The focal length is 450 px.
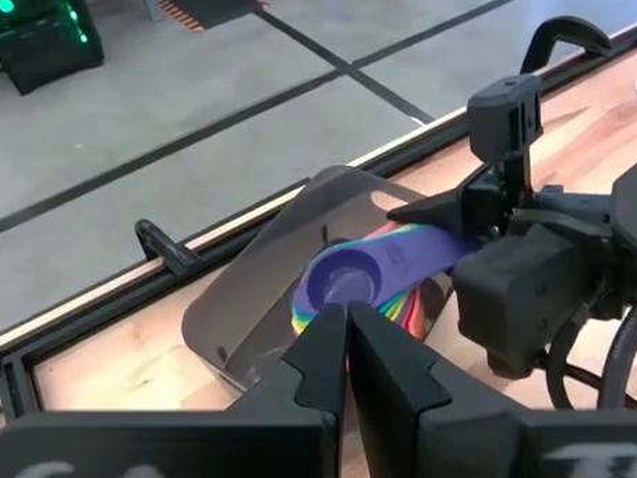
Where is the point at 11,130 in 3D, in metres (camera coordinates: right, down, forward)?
(-1.328, -0.471, 1.892)

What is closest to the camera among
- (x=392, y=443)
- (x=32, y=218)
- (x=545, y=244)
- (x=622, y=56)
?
(x=392, y=443)

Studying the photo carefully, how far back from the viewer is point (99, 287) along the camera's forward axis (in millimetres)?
387

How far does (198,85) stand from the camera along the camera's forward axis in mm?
2108

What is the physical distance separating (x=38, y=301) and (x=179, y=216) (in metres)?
0.487

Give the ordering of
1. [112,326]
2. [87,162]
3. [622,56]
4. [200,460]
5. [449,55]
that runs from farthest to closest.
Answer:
[449,55], [87,162], [622,56], [112,326], [200,460]

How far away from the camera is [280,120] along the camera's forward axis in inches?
73.69

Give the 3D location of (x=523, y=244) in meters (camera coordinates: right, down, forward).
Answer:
(0.106, 0.003, 0.237)

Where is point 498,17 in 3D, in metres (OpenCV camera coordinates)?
(0.968, -1.196, 2.469)

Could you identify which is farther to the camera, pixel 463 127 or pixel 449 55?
pixel 449 55

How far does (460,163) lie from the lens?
0.530 metres

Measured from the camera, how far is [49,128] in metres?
1.891

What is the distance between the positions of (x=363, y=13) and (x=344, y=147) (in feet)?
4.188

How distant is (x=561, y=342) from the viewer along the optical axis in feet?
0.742

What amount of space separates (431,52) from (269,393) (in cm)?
240.6

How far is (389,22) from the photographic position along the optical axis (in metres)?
2.471

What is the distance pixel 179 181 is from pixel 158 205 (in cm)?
13.3

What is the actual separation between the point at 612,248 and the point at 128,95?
2217mm

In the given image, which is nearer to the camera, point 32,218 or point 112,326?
point 112,326

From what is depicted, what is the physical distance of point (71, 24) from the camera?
2.009m

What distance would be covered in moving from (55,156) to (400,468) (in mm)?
2026

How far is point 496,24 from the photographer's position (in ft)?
7.872

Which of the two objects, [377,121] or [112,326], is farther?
[377,121]
